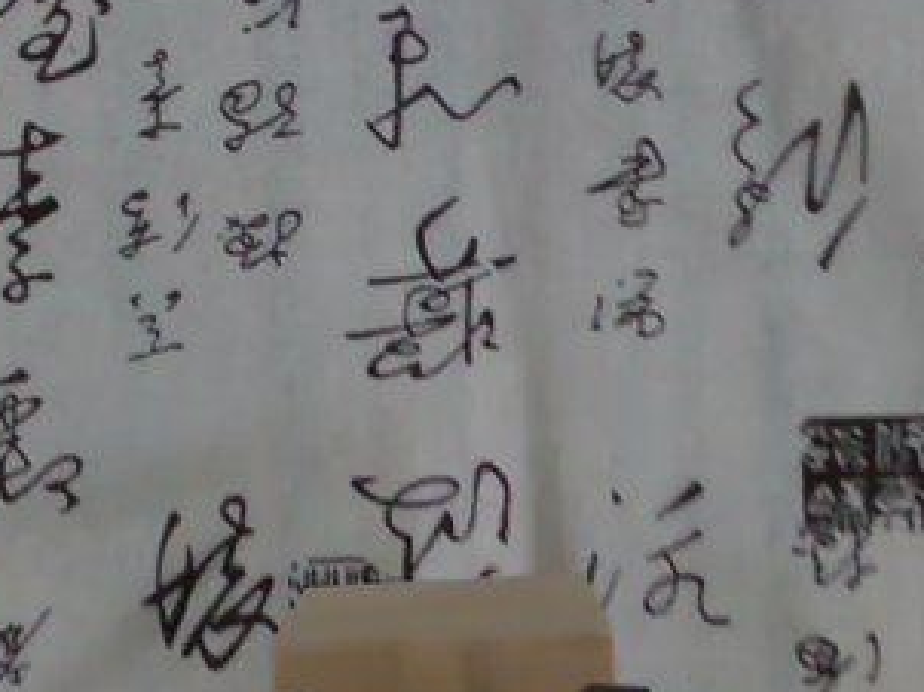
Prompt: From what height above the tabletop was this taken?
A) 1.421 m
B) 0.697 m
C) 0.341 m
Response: C

